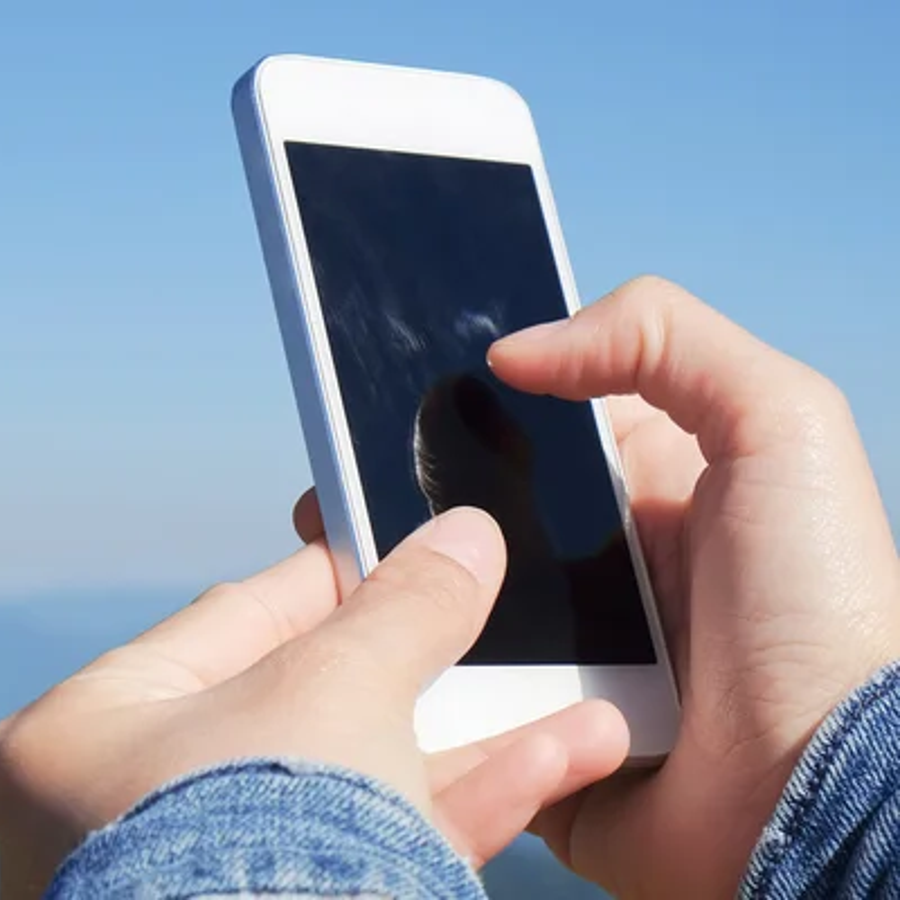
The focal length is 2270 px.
the white smartphone grasp width: 5.0 centimetres
the white smartphone distance to camera: 38.6 centimetres
the white smartphone long side: 13.0 centimetres
